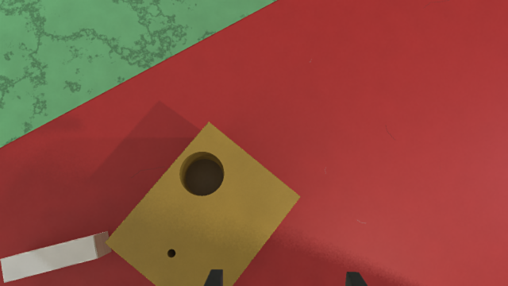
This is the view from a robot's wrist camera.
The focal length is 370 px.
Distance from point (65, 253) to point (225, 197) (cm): 14
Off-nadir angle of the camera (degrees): 10
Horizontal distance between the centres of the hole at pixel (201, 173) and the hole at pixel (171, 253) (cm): 6
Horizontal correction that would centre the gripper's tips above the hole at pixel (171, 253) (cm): 6
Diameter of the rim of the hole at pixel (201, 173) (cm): 3
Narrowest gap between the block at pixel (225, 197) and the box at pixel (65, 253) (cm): 2
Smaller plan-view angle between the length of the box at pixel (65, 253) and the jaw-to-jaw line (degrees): 15
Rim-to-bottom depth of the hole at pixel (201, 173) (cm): 5
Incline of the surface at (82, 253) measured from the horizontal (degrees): 0
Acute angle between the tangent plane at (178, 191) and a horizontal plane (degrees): 0
